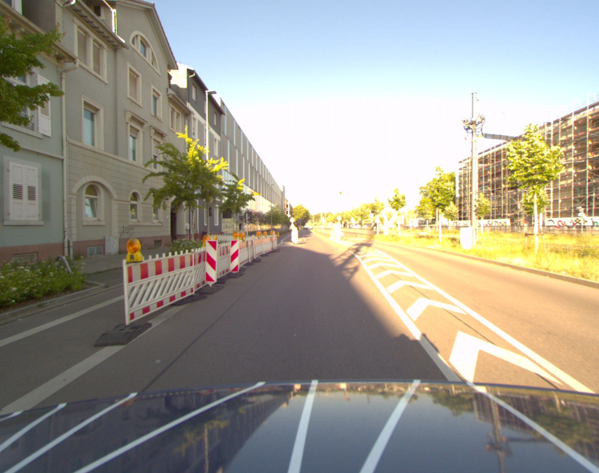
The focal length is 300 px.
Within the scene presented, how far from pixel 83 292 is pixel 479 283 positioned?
1047 cm

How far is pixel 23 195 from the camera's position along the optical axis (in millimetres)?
11223

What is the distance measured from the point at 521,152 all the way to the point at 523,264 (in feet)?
18.6

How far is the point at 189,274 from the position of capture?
660 cm

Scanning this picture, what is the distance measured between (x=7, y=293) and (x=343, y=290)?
6888 millimetres

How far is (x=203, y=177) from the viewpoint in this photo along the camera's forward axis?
17328mm

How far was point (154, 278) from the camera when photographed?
5.45 meters

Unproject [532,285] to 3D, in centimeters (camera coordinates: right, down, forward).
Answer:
(610, 128, 756)

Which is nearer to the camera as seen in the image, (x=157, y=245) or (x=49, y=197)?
(x=49, y=197)

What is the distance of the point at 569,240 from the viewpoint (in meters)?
27.0

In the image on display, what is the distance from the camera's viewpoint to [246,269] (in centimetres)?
1252

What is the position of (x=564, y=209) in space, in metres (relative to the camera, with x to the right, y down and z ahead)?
(45.67, -4.60, 49.17)

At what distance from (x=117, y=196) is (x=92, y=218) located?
170 cm

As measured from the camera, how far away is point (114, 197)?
16.3 meters

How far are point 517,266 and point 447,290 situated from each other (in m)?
4.65

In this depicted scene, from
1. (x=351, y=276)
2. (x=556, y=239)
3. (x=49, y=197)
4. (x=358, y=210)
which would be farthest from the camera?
(x=358, y=210)

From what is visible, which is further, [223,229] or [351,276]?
[223,229]

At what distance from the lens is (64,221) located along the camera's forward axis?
42.6ft

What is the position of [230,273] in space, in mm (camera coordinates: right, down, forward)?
(-2147, 1171, 9782)

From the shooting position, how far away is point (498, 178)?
6988 cm

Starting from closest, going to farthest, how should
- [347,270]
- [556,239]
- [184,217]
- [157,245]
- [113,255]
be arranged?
[347,270], [113,255], [157,245], [184,217], [556,239]

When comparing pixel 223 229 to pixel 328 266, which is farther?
pixel 223 229

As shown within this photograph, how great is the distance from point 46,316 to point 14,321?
21.1 inches
